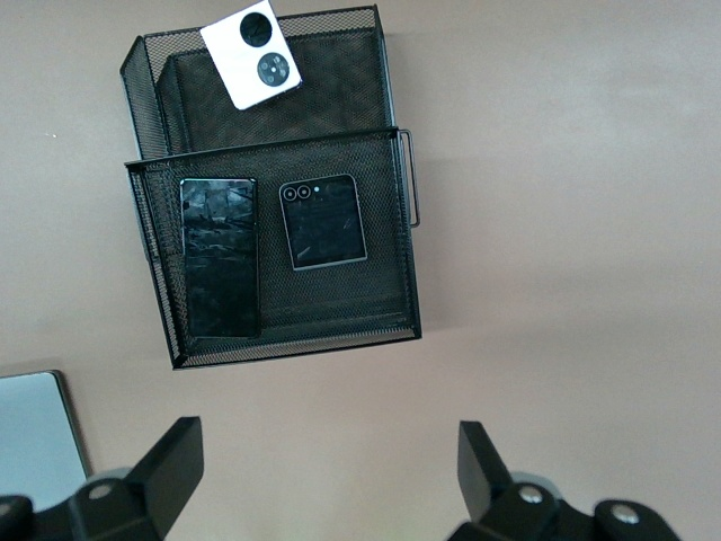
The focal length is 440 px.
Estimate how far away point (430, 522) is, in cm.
63.7
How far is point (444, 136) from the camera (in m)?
0.534
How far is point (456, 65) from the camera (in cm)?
51.8
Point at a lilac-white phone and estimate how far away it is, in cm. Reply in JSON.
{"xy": [256, 54], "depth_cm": 43.3}
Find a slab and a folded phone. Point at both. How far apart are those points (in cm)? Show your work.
Slab: at (221, 256), depth ~ 41.9 cm
Folded phone: at (323, 222), depth ~ 42.2 cm
Gap in the image plane ~ 10.4 cm
Depth gap = 42.2 - 41.9 = 0.3 cm
Distance = sqrt(gap in the image plane**2 + depth gap**2) = sqrt(10.4**2 + 0.3**2) = 10.4 cm
